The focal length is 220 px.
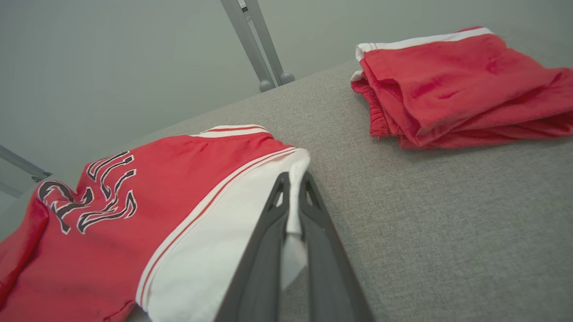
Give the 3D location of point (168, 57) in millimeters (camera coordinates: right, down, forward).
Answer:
(-315, -281, 591)

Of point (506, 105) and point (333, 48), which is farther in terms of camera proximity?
point (333, 48)

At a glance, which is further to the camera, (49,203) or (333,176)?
(49,203)

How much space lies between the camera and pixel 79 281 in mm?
181

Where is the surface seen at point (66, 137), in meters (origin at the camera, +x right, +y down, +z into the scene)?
(-0.767, -0.082, 0.753)

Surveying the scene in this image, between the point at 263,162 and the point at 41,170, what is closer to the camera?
the point at 263,162

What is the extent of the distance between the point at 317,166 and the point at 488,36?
222mm

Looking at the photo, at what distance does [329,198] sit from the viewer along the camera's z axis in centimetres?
18.8

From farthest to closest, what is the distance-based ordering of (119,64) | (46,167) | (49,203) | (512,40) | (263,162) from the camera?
(46,167) → (119,64) → (512,40) → (49,203) → (263,162)

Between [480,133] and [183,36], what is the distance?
64.1 cm

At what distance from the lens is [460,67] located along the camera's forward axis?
21.1 cm

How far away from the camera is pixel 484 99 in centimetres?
14.7

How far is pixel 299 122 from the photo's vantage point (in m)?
0.268

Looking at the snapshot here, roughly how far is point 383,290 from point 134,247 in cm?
18.4

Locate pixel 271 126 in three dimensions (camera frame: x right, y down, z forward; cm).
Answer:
(-1.7, -4.3, 28.1)

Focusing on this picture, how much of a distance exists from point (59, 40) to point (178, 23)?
0.318 meters

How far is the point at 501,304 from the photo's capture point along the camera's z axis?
116mm

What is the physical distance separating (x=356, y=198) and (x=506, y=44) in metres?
0.290

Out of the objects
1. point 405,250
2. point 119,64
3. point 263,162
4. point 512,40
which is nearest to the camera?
point 405,250

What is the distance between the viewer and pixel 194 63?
60.9cm

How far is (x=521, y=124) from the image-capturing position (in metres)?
0.153

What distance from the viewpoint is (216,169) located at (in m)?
0.204

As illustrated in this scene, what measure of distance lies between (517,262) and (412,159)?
0.093 metres
